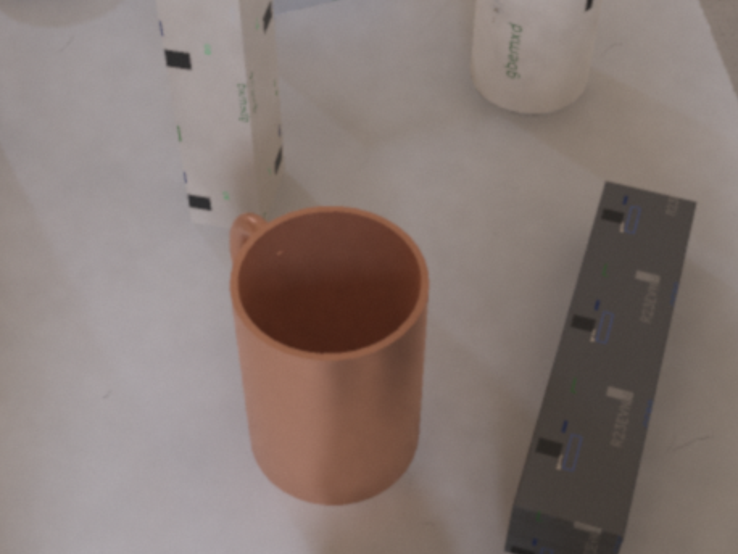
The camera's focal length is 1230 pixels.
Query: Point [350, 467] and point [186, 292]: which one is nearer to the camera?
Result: Point [350, 467].
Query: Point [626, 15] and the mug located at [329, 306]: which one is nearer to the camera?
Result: The mug located at [329, 306].
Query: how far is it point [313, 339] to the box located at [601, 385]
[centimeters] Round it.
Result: 13 centimetres.
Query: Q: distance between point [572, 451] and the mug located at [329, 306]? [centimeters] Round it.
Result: 12 centimetres.
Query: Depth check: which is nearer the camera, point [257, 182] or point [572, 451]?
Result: Point [572, 451].
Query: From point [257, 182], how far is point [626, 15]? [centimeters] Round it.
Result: 28 centimetres.
